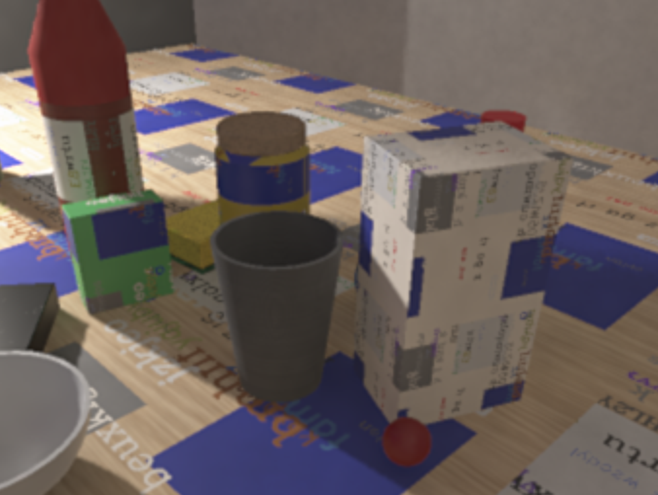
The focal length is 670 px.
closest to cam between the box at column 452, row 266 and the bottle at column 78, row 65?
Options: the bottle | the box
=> the box
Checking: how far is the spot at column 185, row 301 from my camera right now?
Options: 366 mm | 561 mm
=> 561 mm
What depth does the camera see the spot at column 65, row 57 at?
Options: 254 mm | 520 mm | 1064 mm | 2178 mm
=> 520 mm
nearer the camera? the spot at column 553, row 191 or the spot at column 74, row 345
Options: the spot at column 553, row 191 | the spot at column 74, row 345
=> the spot at column 553, row 191
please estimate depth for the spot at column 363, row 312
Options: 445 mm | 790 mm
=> 445 mm
